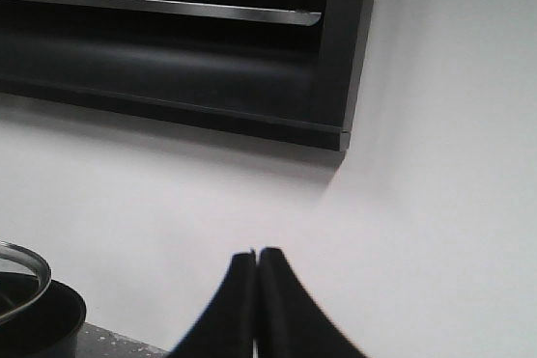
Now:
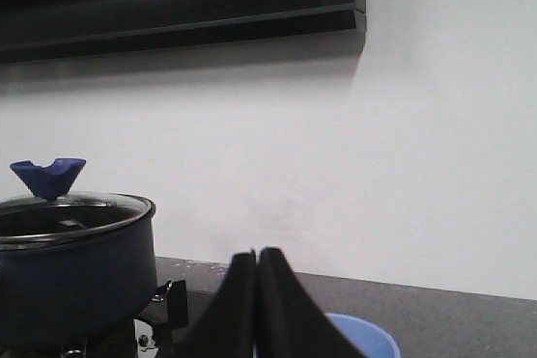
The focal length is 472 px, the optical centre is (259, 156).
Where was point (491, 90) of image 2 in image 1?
[459, 238]
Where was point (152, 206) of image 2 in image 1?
[83, 312]
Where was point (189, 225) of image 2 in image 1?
[125, 297]
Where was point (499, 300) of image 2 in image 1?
out of view
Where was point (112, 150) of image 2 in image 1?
[58, 198]
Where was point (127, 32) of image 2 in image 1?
[100, 90]
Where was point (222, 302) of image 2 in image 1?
on the gripper
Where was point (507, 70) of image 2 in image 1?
[478, 223]
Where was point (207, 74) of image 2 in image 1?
[177, 146]
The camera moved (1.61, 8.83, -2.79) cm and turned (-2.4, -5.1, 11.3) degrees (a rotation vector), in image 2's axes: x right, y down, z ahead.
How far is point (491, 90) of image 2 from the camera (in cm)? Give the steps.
In image 1: (459, 238)
Lens distortion: small
Corrected for the turn = (459, 238) rotated by (2.4, 5.1, -11.3) degrees = (520, 175)
Shift in y = 175 − 90 = 85 px
Pixels from centre = 175 − 156 = 19 px
Depth = (focal length × move down − pixels from centre × move ahead) ÷ shift = (472 × 8.83 − 19 × (-2.79)) ÷ 85 = (4167.76 − (-53.01)) ÷ 85 = 4220.77 ÷ 85 = 49.7 cm
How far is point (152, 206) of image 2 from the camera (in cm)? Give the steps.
In image 1: (83, 312)
Lens distortion: small
Corrected for the turn = (83, 312) rotated by (2.4, 5.1, -11.3) degrees = (162, 313)
Shift in y = 313 − 206 = 107 px
Pixels from centre = 313 − 156 = 157 px
Depth = (focal length × move down − pixels from centre × move ahead) ÷ shift = (472 × 8.83 − 157 × (-2.79)) ÷ 107 = (4167.76 − (-438.03)) ÷ 107 = 4605.79 ÷ 107 = 43.0 cm
